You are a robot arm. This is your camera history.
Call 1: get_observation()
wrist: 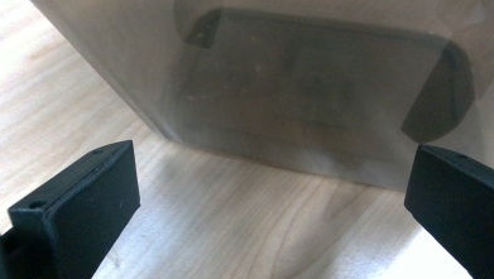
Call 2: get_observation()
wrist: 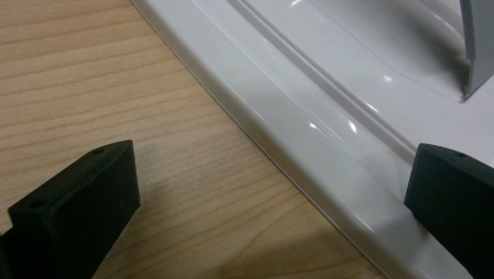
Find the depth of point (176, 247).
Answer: 3.8 inches
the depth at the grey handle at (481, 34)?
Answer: 4.1 inches
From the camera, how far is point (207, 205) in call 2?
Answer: 4.1 inches
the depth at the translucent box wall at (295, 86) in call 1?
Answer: 3.5 inches
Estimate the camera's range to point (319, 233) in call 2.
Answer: 4.0 inches
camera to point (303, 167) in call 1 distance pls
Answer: 5.6 inches
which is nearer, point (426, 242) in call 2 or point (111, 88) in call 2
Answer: Point (426, 242) in call 2
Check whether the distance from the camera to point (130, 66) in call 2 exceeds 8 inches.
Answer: No
